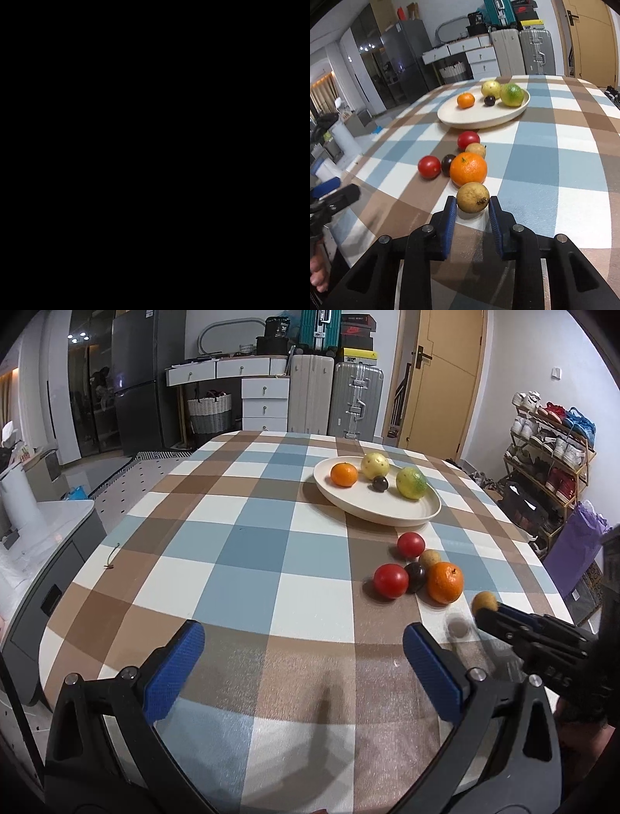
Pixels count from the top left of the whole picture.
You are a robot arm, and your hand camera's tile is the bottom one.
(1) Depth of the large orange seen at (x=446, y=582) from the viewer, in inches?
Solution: 7.5 in.
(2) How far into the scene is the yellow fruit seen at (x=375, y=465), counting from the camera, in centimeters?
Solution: 35.3 cm.
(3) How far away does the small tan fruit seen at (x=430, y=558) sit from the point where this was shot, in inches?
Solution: 8.8 in.
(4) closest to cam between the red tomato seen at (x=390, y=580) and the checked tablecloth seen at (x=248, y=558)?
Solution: The red tomato.
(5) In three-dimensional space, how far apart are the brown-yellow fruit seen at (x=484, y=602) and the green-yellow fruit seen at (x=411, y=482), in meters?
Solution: 0.224 m.
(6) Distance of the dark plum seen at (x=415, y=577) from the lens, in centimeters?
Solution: 20.6 cm.
